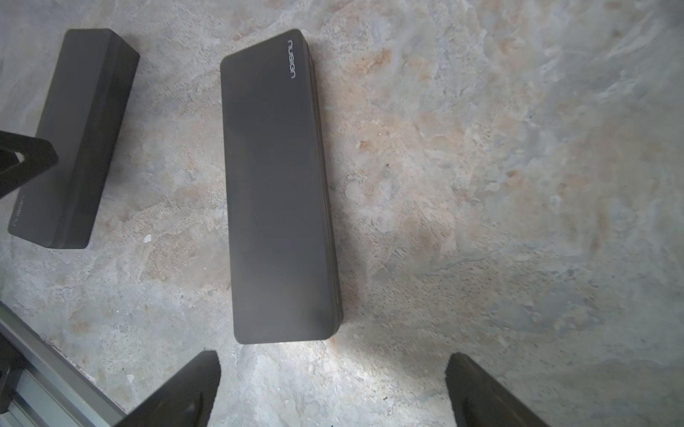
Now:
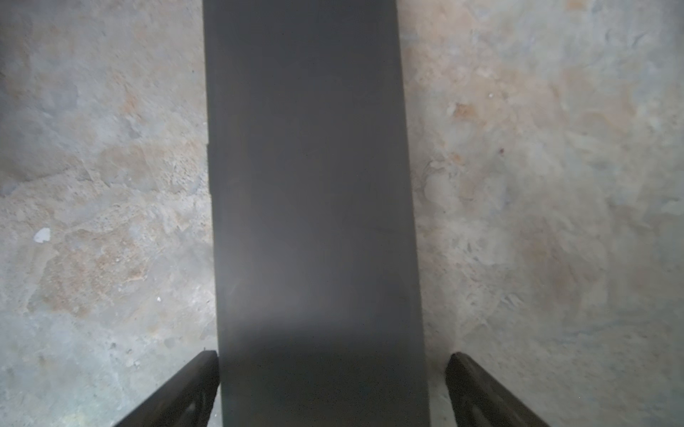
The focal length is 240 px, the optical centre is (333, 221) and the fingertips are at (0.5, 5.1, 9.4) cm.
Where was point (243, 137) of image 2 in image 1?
[244, 174]
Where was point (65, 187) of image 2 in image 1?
[159, 211]
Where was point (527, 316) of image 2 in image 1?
[408, 261]
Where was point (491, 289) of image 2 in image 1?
[386, 246]
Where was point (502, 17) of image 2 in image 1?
[383, 89]
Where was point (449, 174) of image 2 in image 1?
[358, 181]
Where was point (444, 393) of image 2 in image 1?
[361, 311]
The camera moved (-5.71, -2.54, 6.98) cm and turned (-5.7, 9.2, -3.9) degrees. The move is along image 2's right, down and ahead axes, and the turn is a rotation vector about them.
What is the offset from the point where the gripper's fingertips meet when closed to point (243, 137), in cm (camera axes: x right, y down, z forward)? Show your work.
Same point in image 1: (244, 174)
Lens distortion: small
Without the rotation = (244, 174) rotated by (5.7, -9.2, 3.9) degrees = (198, 136)
Parallax in x = 198 - 243 = -45 px
Pixels from centre = 198 - 333 = -135 px
Depth = (focal length * move right - pixels from centre * move ahead) / parallax = (240 * (-5.71) - (-135) * 6.98) / (-45) = (-1370.4 - (-942.3)) / (-45) = -428.1 / (-45) = 9.5 cm
Right of the camera ≈ -3.6 cm
Down from the camera ≈ -3.1 cm
From the fingertips = (right, down, depth) - fingertips = (-3.6, -3.1, 9.5) - (0.5, 5.1, 9.4) = (-4.1, -8.2, 0.1) cm
Would the fingertips close on that exact spot? no
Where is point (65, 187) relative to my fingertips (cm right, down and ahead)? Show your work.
Same point in image 1: (159, 211)
Lens distortion: small
Without the rotation = (159, 211) rotated by (5.7, -9.2, 3.9) degrees = (91, 168)
Parallax in x = 91 - 65 = 26 px
Pixels from centre = 91 - 333 = -242 px
Depth = (focal length * move right - pixels from centre * move ahead) / parallax = (240 * (-5.71) - (-242) * 6.98) / 26 = (-1370.4 - (-1689.16)) / 26 = 318.76 / 26 = 12.3 cm
Right of the camera = (x - centre x) * depth / focal length = (65 - 333) * 12.3 / 240 = -13.7 cm
Down from the camera = (y - centre y) * depth / focal length = (187 - 221) * 12.3 / 240 = -1.7 cm
From the fingertips = (right, down, depth) - fingertips = (-13.7, -1.7, 12.3) - (0.5, 5.1, 9.4) = (-14.2, -6.8, 2.9) cm
Would the fingertips close on that exact spot? no
